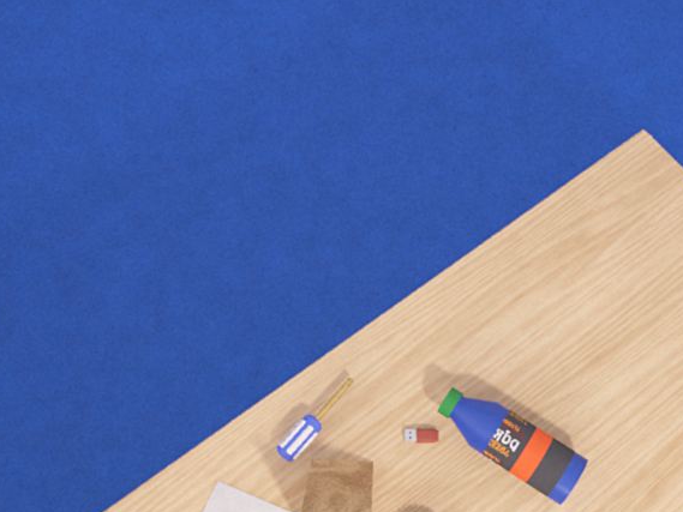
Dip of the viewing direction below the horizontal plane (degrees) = 65 deg
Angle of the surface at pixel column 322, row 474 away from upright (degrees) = 37 deg
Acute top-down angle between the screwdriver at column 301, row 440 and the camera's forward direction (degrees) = 42 deg
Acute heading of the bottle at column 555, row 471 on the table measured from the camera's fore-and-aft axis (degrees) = 54 deg
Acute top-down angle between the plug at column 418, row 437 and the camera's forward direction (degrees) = 87 deg
